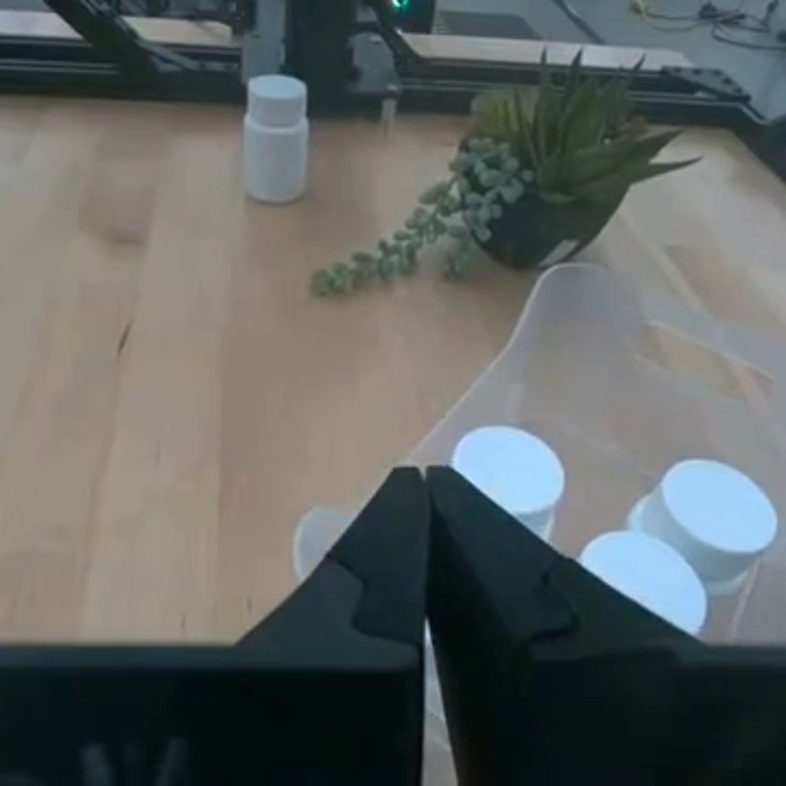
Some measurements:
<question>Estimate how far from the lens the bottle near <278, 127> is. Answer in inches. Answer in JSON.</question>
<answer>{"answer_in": 17.0}</answer>
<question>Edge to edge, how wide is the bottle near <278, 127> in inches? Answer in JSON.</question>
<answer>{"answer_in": 1.5}</answer>
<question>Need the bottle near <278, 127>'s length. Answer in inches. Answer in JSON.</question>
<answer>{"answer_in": 3.0}</answer>
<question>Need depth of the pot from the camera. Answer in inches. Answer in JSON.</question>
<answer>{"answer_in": 15.8}</answer>
